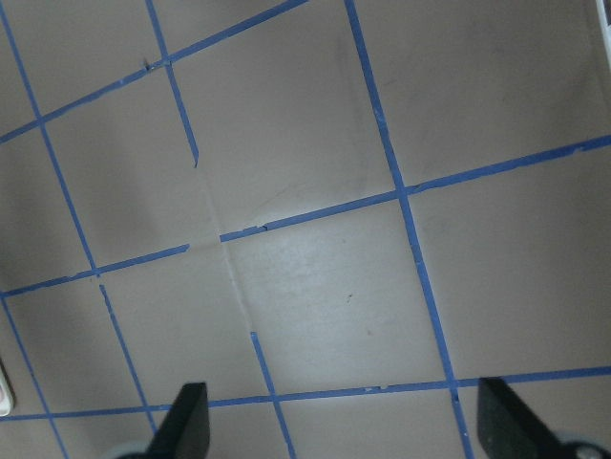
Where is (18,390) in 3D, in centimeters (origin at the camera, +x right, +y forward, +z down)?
(-54.3, 82.9, 30.2)

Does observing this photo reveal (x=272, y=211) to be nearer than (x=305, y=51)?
No

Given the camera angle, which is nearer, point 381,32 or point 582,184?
point 582,184

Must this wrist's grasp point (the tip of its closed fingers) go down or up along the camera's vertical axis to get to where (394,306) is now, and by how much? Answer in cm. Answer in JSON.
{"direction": "down", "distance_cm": 3.5}

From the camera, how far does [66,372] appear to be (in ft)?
2.53

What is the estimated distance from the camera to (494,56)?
445 millimetres

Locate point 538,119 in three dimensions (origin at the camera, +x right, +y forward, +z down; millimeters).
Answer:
(231, 443, -111)

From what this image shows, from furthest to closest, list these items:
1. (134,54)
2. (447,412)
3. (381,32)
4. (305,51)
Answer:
(134,54)
(447,412)
(305,51)
(381,32)

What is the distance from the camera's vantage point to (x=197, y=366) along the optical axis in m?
0.67

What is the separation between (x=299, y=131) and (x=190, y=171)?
0.541 feet

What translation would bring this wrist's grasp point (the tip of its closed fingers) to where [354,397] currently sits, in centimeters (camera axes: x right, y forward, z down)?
(5.0, 42.4, 16.3)

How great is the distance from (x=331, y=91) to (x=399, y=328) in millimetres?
293

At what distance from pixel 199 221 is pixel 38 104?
1.019 ft

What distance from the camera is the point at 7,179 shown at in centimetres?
71.6

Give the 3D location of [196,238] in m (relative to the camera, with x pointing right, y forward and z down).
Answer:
(-0.154, 0.615, 0.012)

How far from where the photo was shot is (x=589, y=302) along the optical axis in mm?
463

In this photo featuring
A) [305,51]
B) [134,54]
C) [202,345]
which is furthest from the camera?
[202,345]

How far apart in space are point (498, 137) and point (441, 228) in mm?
112

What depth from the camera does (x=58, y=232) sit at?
70.3 cm

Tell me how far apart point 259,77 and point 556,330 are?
44.1 centimetres

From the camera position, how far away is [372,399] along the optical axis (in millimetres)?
575

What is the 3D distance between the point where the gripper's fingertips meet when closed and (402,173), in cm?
37.3

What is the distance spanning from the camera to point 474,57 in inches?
17.78

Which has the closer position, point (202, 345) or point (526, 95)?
point (526, 95)

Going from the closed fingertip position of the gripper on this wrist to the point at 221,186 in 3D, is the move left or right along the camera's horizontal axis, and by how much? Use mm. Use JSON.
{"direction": "left", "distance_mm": 125}

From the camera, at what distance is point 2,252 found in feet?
2.49

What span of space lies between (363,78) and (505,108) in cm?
15.2
